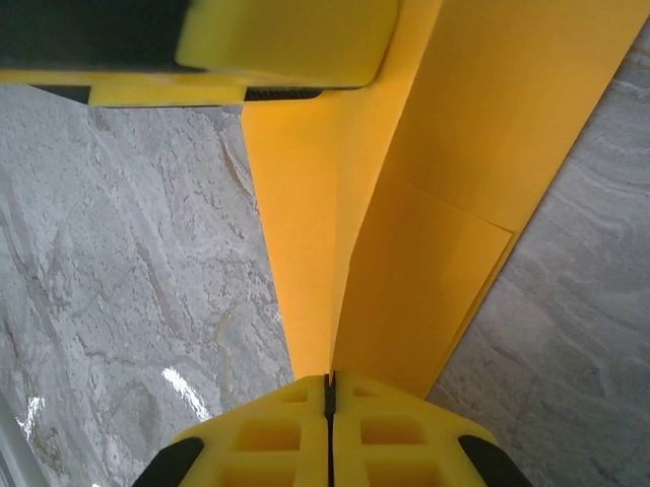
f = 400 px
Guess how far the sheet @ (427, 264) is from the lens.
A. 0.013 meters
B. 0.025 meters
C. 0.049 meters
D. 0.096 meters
D
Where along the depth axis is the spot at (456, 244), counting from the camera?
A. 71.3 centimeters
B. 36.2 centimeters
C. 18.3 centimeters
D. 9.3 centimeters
D
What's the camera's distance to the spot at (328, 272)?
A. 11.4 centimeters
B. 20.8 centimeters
A
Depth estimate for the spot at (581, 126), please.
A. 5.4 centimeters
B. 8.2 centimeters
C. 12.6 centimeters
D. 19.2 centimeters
B
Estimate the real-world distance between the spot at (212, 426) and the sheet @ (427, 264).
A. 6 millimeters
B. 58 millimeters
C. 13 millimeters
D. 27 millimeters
B
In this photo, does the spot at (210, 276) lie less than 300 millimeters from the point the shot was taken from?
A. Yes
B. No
A
